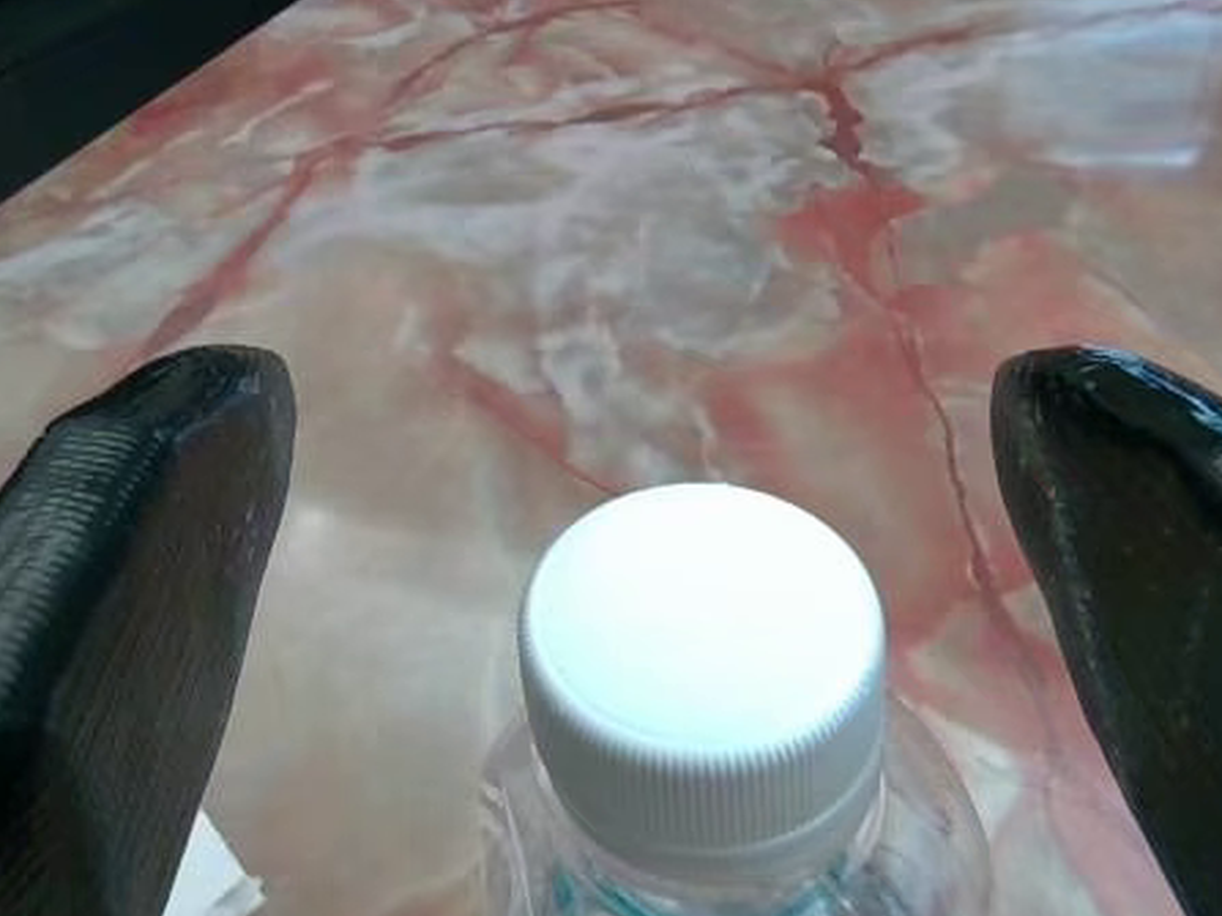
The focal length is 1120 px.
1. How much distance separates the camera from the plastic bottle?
7.8 cm
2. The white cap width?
2.7 cm
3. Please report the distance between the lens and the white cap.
8.7 cm
